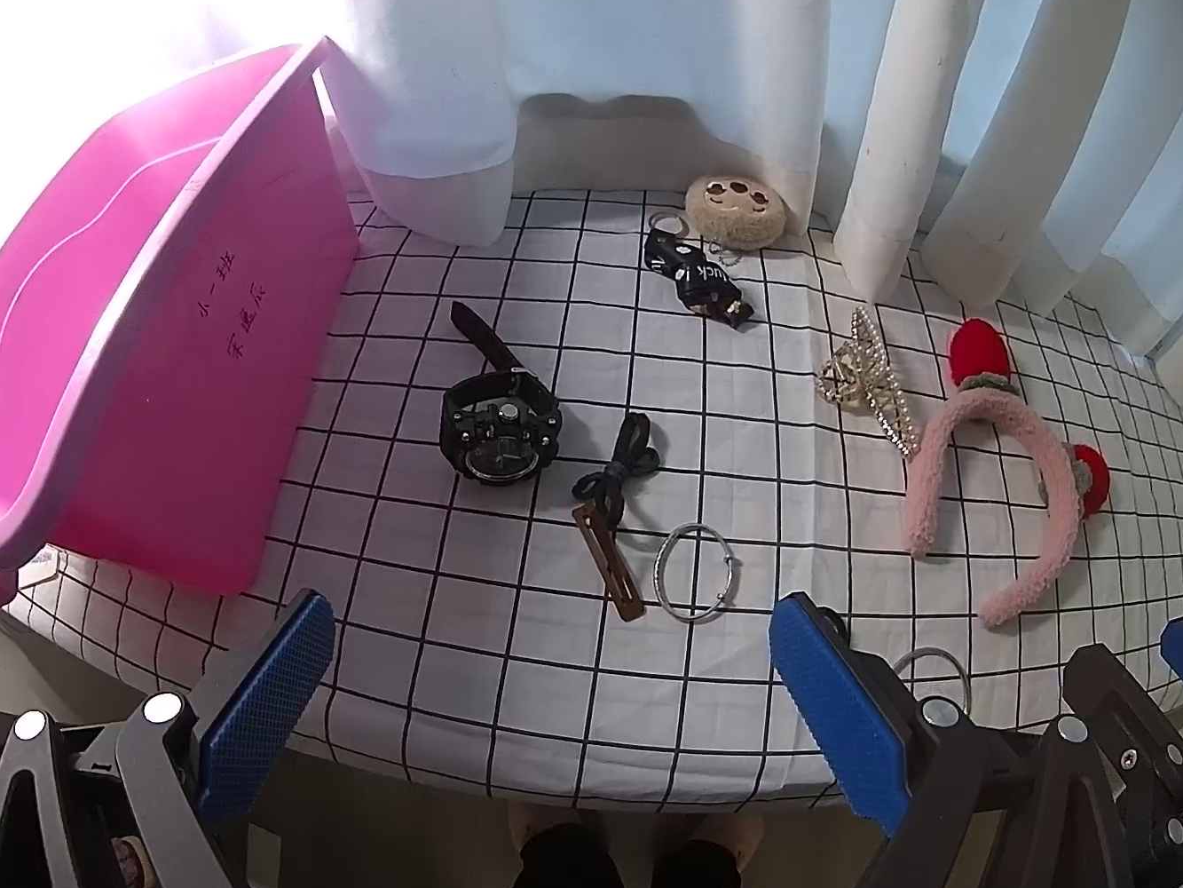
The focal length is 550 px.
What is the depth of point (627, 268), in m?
0.378
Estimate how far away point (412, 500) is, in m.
0.310
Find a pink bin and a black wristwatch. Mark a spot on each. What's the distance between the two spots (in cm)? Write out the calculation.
Pink bin: at (116, 395), depth: about 16.0 cm
Black wristwatch: at (500, 419), depth: about 27.0 cm
Offset in the image plane: about 14.3 cm
Depth offset = 27.0 - 16.0 = 11.0 cm
Total distance = sqrt(offset in the image plane^2 + depth offset^2) = sqrt(14.3^2 + 11.0^2) = 18.0 cm
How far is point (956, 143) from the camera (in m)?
0.298
